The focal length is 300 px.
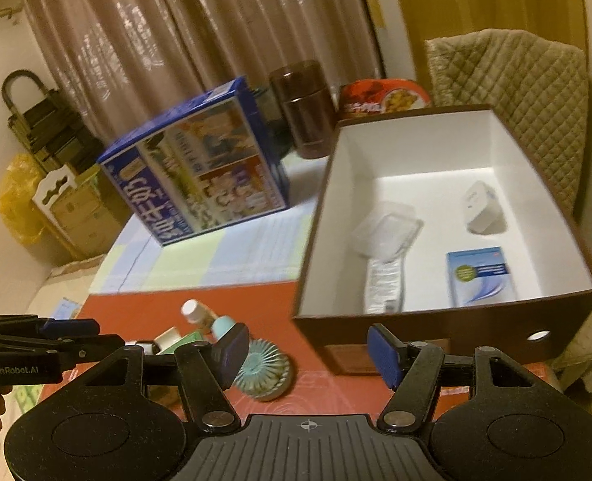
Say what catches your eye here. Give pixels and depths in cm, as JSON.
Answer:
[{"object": "quilted chair", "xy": [516, 106], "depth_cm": 50.7}, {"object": "white tube", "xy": [383, 286], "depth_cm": 33.9}, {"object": "blue-white carton", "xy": [481, 275], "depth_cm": 26.7}, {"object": "brown canister", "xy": [302, 110], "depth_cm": 56.5}, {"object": "teal hand fan", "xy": [264, 367], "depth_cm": 29.1}, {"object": "white plug", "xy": [481, 207], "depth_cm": 32.6}]

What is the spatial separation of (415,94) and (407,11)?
0.208 meters

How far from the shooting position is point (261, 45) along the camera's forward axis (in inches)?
50.60

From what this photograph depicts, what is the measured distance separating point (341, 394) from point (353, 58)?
1487mm

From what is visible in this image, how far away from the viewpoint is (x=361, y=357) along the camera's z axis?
0.249 meters

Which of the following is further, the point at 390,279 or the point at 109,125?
the point at 109,125

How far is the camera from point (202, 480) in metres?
0.038

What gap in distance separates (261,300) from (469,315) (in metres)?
0.281

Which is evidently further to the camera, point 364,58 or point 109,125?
point 109,125

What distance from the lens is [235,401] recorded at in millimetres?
307

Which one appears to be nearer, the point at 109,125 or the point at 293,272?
the point at 293,272

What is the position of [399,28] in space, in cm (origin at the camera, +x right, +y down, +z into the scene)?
(23.6, -50.7, 57.8)

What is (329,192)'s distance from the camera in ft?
1.139

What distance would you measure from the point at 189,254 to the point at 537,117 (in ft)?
2.614

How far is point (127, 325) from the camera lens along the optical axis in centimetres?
46.3

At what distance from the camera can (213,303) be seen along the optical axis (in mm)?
433

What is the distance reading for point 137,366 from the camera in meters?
0.073

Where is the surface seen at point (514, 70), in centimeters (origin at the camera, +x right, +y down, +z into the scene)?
(45.1, -36.7, 45.8)
